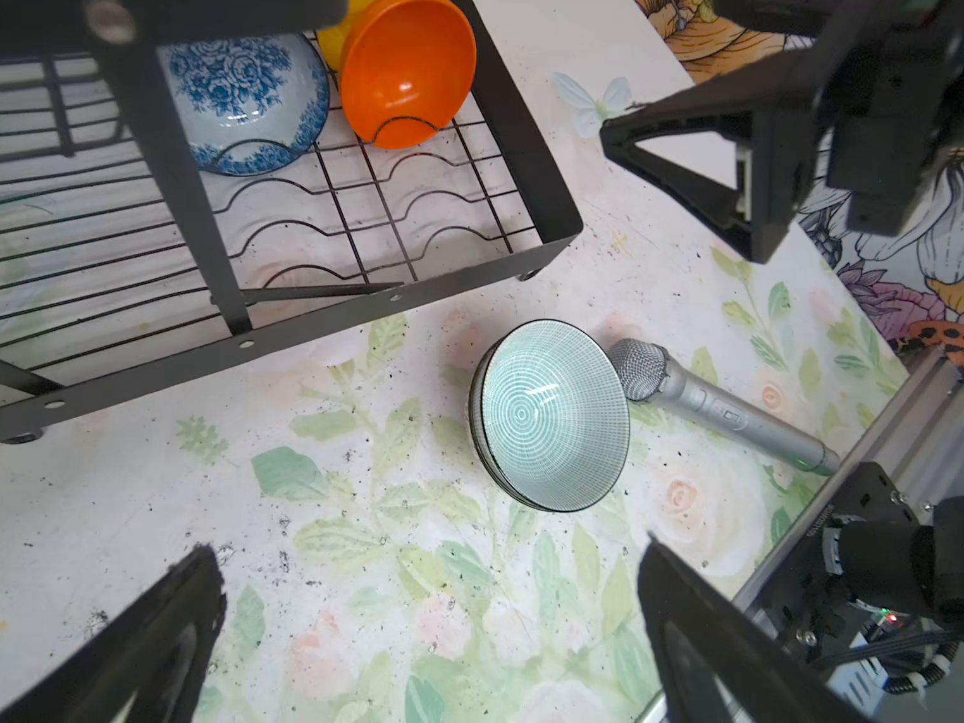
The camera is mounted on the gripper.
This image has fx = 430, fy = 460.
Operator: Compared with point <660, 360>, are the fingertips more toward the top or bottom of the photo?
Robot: bottom
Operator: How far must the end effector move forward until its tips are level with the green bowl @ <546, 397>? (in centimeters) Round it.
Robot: 20 cm
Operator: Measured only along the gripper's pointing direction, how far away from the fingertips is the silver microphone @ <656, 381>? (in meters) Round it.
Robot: 0.22 m
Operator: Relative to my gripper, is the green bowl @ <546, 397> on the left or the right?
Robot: right
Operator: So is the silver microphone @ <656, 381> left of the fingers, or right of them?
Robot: right
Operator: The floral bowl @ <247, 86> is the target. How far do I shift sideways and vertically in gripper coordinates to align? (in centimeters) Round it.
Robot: left: 14 cm, up: 10 cm
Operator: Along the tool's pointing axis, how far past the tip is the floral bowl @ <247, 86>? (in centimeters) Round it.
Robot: 31 cm
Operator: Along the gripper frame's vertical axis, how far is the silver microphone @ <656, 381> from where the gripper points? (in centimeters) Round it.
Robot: down: 10 cm
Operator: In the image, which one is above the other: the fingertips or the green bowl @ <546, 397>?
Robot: the green bowl @ <546, 397>
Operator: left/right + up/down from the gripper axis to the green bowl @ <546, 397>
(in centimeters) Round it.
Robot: right: 9 cm, down: 10 cm
